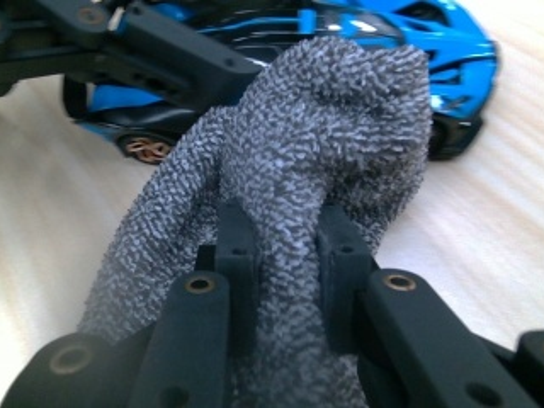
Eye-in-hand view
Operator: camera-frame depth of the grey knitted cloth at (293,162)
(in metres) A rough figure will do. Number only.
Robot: 0.08
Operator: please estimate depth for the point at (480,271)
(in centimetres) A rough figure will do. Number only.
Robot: 12
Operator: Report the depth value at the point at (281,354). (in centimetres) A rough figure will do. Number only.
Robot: 7
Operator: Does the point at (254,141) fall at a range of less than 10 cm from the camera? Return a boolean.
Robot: True
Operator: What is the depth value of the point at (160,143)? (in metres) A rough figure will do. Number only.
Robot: 0.13
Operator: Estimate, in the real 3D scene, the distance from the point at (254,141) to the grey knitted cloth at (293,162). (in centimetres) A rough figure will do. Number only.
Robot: 1
